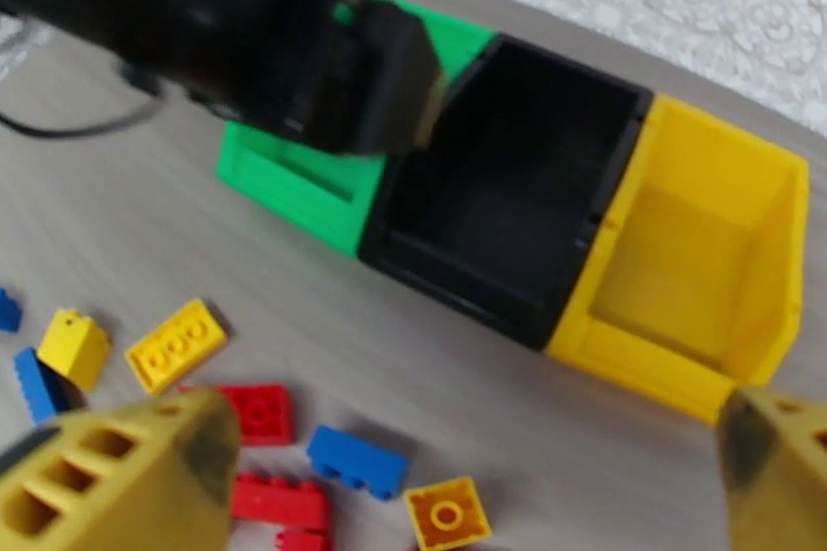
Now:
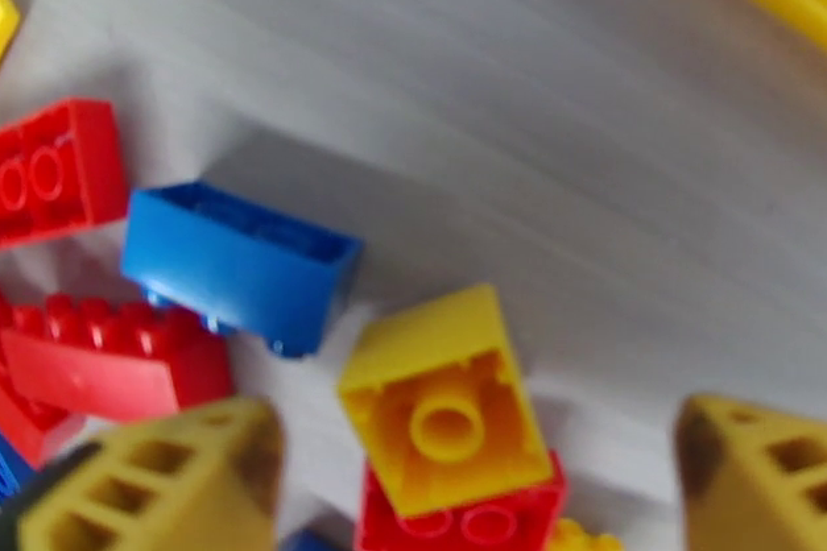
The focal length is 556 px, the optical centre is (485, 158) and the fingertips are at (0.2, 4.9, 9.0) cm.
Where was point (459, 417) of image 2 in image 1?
[451, 511]
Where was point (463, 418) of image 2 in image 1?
[453, 511]
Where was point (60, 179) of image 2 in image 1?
[266, 417]
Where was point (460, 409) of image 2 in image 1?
[452, 507]
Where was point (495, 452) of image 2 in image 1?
[467, 529]
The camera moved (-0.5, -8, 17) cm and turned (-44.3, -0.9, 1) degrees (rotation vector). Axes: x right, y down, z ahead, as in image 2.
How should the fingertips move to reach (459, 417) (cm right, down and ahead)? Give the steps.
In image 1: (451, 511)
Lens distortion: too large to triangulate
Estimated depth ≈ 9.9 cm
Right of the camera ≈ -0.5 cm
Down from the camera ≈ 5.0 cm
Offset = (right, down, depth) - fingertips = (-0.5, 5.0, 9.9) - (0.2, 4.9, 9.0) = (-0.7, 0.1, 0.9) cm
Between the fingers? maybe
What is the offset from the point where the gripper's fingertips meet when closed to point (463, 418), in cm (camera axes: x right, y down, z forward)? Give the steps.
In image 1: (453, 511)
Lens distortion: too large to triangulate
Estimated depth ≈ 9.9 cm
Right of the camera ≈ -0.4 cm
Down from the camera ≈ 5.1 cm
Offset = (right, down, depth) - fingertips = (-0.4, 5.1, 9.9) - (0.2, 4.9, 9.0) = (-0.6, 0.2, 0.9) cm
Between the fingers? maybe
